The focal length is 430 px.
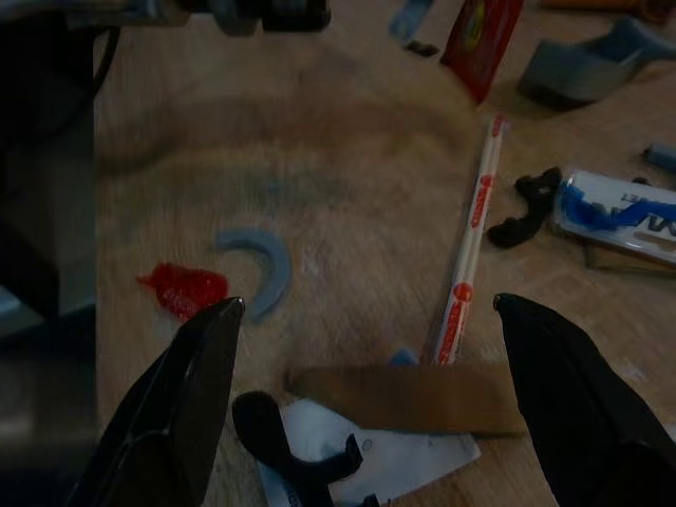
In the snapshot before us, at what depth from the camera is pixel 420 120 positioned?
1.030 ft

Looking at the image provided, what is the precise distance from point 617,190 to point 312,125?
20.0cm

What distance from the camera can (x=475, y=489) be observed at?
0.522 feet

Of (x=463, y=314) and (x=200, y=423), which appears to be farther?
(x=463, y=314)

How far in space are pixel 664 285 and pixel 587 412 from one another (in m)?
0.189

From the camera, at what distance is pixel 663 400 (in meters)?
0.179

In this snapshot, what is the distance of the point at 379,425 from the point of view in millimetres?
172

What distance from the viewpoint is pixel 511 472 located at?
0.532ft

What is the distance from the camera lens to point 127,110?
0.332 metres

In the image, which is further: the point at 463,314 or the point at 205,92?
the point at 205,92

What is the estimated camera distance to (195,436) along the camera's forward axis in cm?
7.5

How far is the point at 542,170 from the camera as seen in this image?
0.270 m

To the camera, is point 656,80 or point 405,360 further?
point 656,80

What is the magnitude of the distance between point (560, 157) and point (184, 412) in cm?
28.2

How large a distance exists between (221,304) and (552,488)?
78 mm

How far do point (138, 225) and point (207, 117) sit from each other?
0.112 meters

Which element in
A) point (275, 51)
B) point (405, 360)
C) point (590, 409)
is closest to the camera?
point (590, 409)

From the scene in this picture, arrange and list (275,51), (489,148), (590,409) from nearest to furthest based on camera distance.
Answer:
1. (590,409)
2. (489,148)
3. (275,51)

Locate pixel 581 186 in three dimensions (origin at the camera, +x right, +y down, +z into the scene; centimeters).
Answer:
(13.8, -3.5, 24.1)

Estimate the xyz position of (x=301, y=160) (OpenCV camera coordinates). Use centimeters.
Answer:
(-2.4, -6.0, 29.0)

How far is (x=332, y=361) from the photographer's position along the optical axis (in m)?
0.194

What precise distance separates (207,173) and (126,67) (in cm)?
17.5

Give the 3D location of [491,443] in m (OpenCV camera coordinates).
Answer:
(0.062, 0.078, 0.170)
